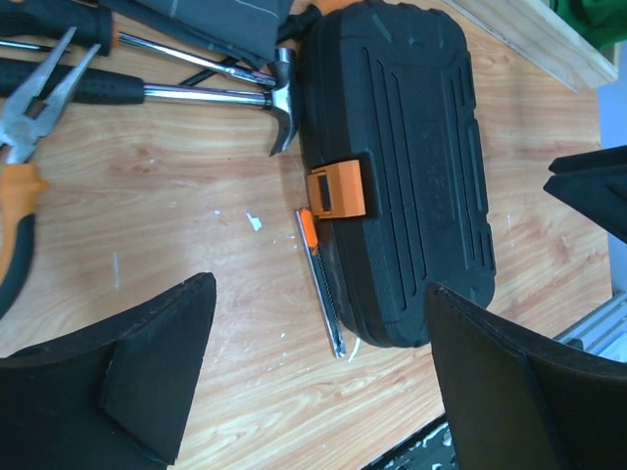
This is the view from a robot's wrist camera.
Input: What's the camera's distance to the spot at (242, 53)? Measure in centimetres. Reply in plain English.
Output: The spot at (242, 53) is at a depth of 24.4 cm.
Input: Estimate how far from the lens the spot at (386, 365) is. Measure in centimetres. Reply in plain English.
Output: The spot at (386, 365) has a depth from the camera of 34.5 cm.
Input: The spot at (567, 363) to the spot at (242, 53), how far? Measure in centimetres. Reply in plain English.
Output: Measured in 3D, the distance from the spot at (567, 363) to the spot at (242, 53) is 24.4 cm.
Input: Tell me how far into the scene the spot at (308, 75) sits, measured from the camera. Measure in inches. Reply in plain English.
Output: From the lens, the spot at (308, 75) is about 10.3 in away.
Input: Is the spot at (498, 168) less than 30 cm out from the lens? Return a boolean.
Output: false
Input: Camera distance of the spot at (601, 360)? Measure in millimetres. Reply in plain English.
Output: The estimated depth of the spot at (601, 360) from the camera is 76 mm.
